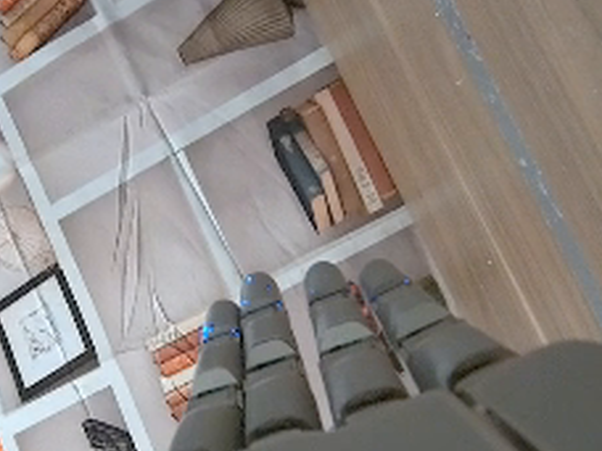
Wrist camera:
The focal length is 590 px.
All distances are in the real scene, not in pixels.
> Length of the straight line joining pixel 11,167 and pixel 178,312?
Approx. 24.0 cm
> how far between pixel 165,254 and pixel 561,257
Approx. 37.0 cm
> what's the real distance pixel 183,386 to pixel 595,209
Approx. 40.4 cm
> What distance separates pixel 11,167 from the camera?
Approx. 61.1 cm
